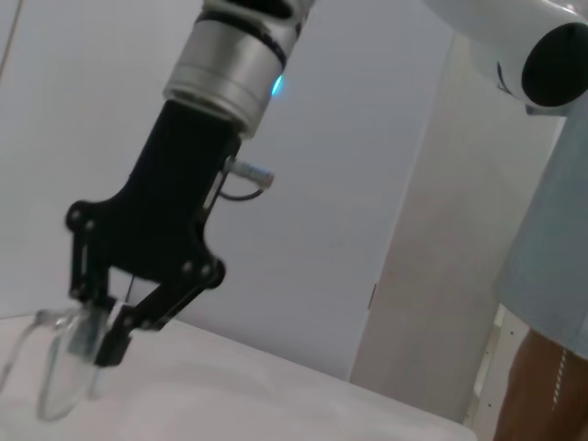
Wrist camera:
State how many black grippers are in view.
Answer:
One
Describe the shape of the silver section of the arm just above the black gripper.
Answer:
It is roughly cylindrical.
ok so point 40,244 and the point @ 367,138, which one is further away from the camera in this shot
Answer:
the point @ 367,138
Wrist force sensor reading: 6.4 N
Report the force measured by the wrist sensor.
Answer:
6.4 N
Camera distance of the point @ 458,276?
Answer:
1.888 m
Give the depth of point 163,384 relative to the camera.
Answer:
0.638 m
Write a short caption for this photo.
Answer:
Robot arm gripping a clear object
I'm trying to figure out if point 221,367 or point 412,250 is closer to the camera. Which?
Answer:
point 221,367
